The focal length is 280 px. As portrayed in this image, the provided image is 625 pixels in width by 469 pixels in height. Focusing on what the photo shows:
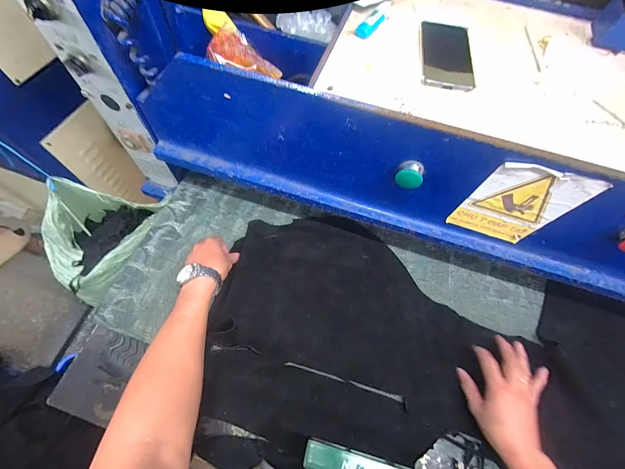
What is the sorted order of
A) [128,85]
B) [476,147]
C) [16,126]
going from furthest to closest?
[16,126] → [128,85] → [476,147]

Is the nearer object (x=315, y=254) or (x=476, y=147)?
(x=476, y=147)

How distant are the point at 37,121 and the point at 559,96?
4.459ft

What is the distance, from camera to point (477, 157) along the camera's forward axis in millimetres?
369

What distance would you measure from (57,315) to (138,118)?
1.35 metres

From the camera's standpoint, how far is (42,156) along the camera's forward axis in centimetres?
95.1

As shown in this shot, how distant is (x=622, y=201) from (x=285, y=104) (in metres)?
0.46

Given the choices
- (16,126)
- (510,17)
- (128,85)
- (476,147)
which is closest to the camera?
(476,147)

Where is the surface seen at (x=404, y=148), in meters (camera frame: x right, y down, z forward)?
(0.132, -0.123, 0.394)

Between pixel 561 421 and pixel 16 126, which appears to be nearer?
pixel 561 421

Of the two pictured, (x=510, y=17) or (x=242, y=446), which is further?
(x=510, y=17)

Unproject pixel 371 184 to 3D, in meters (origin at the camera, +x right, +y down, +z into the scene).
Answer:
(0.102, -0.087, 0.482)

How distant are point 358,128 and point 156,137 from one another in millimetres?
414

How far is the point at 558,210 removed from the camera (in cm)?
39.8

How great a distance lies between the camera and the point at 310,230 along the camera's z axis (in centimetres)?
62.2

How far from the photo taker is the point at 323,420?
0.47 m

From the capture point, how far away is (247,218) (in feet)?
2.09

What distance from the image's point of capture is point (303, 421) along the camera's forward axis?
47.3 cm

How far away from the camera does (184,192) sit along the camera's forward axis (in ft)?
2.16

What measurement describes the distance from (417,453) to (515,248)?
15.33 inches

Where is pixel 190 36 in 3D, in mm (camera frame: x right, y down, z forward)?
(-224, -361, 504)

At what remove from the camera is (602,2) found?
0.47m

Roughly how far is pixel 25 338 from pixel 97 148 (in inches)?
38.00
